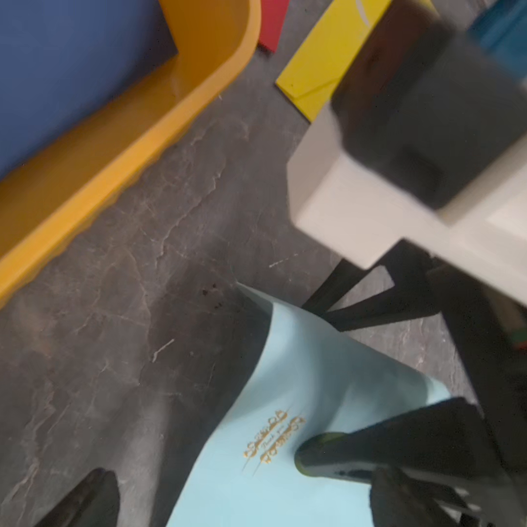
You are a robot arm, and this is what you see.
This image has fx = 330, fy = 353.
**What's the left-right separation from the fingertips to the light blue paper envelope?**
right by 0.4 inches

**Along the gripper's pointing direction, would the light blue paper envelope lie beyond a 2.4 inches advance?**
no

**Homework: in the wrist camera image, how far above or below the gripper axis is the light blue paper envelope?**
down by 3.3 inches

